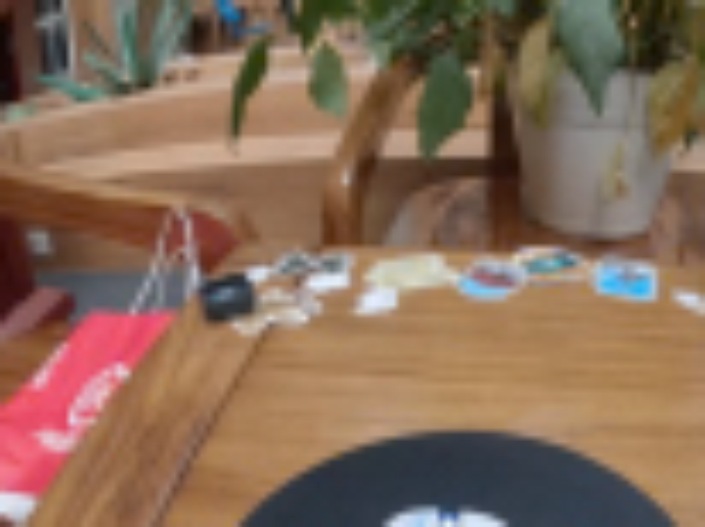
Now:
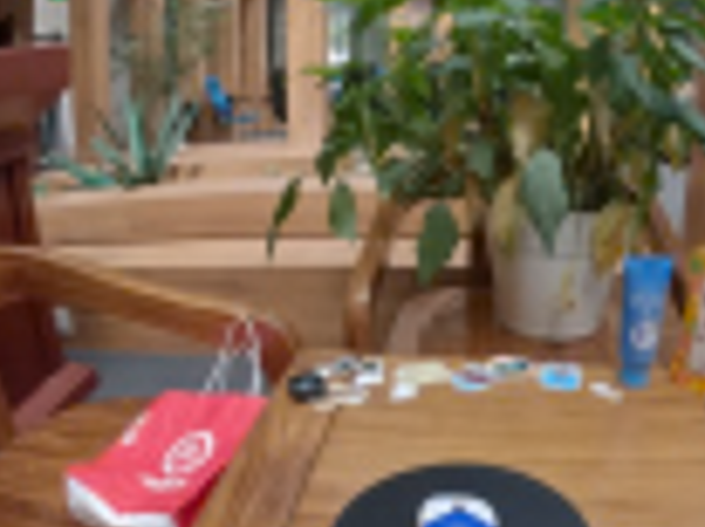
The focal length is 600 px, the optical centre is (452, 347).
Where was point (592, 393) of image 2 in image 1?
[676, 306]
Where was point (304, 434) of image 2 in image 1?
[207, 376]
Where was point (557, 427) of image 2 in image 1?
[630, 363]
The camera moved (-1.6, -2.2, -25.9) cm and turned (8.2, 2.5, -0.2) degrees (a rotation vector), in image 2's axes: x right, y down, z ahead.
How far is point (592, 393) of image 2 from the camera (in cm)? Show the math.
Same point in image 1: (676, 306)
Lens distortion: too large to triangulate
Depth by eye ≈ 68.6 cm
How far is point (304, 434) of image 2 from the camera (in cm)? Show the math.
Same point in image 1: (207, 376)
Lens distortion: too large to triangulate
Depth by eye ≈ 59.7 cm
